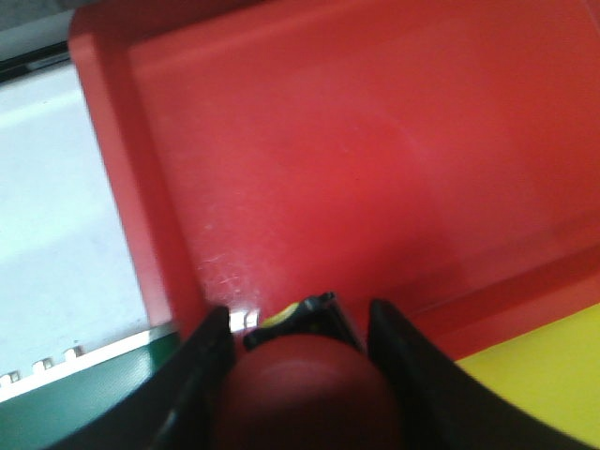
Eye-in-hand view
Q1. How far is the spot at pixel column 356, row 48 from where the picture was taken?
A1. approximately 11.5 in

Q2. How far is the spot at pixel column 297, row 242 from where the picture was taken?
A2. approximately 10.6 in

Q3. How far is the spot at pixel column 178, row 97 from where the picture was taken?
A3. approximately 11.2 in

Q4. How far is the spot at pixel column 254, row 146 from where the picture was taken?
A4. approximately 11.0 in

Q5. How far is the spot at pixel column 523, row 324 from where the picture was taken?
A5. approximately 9.2 in

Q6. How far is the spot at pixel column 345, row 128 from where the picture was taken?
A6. approximately 11.1 in

